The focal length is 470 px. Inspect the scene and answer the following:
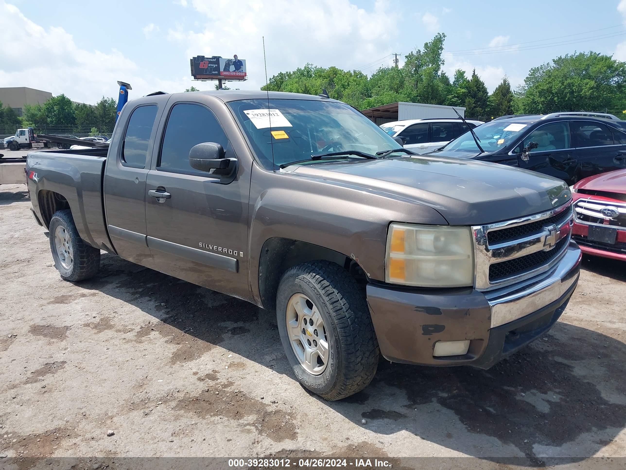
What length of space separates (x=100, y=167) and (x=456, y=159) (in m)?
3.15

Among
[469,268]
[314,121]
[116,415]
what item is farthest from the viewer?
[314,121]

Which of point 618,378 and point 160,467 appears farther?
point 618,378

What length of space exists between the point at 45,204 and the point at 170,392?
3472mm

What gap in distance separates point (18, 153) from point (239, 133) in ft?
123

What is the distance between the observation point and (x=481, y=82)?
198ft

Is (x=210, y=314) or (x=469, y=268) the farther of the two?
(x=210, y=314)

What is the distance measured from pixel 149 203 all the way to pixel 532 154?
558cm

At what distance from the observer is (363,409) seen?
2.80 meters

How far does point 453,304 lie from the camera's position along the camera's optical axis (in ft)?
7.47

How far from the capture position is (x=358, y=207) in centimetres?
247

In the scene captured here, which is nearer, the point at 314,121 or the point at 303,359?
the point at 303,359

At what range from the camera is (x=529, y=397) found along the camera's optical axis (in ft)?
9.36

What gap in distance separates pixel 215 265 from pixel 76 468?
4.77 feet

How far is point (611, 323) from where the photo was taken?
3893mm

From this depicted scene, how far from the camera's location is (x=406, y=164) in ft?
10.3

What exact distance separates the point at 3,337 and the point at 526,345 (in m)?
4.00

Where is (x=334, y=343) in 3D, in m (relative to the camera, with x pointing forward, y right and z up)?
(2.59, 0.12, -0.60)

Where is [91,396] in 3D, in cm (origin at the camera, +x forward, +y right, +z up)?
(302, -142, -104)

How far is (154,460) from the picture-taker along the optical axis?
2412 millimetres

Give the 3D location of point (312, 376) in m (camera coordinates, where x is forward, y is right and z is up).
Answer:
(2.87, 0.00, -0.86)

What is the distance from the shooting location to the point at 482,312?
2.29 metres

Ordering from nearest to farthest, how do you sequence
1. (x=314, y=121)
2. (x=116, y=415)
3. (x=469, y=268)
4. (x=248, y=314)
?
1. (x=469, y=268)
2. (x=116, y=415)
3. (x=314, y=121)
4. (x=248, y=314)
